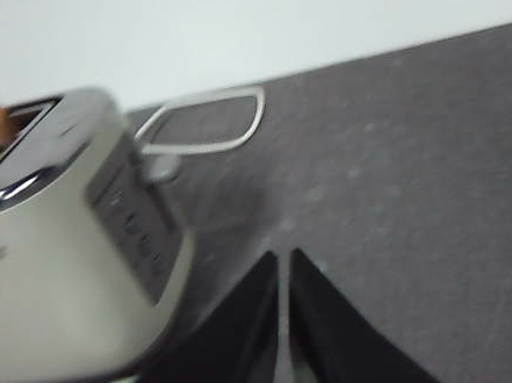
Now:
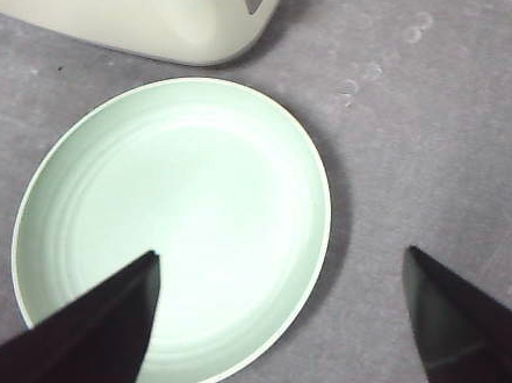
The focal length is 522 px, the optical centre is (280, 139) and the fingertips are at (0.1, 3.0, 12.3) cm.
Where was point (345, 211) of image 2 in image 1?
out of view
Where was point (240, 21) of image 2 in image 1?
[144, 312]
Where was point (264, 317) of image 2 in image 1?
out of view
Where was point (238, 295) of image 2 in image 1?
out of view
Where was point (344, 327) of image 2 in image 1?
out of view
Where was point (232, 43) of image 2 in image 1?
[142, 337]
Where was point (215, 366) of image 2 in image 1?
out of view
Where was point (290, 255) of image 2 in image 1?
out of view
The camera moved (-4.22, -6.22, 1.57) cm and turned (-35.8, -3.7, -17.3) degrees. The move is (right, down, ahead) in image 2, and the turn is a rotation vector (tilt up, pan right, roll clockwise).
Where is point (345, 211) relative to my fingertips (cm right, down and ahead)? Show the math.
Match in image 1: out of view, so can't triangulate
Estimated depth ~ 33.5 cm
Right of the camera = (x - centre x) * depth / focal length = (345 - 280) * 33.5 / 522 = 4.2 cm
Down from the camera = (y - centre y) * depth / focal length = (211 - 139) * 33.5 / 522 = 4.6 cm
Offset = (right, down, depth) - fingertips = (4.2, 4.6, 33.5) - (0.1, 3.0, 12.3) = (4.1, 1.6, 21.2) cm
Between the fingers? no
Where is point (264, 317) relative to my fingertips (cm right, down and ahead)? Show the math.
Match in image 1: out of view, so can't triangulate
Estimated depth ~ 30.2 cm
Right of the camera = (x - centre x) * depth / focal length = (264 - 280) * 30.2 / 522 = -0.9 cm
Down from the camera = (y - centre y) * depth / focal length = (317 - 139) * 30.2 / 522 = 10.3 cm
Offset = (right, down, depth) - fingertips = (-0.9, 10.3, 30.2) - (0.1, 3.0, 12.3) = (-1.0, 7.3, 17.9) cm
Between the fingers? no
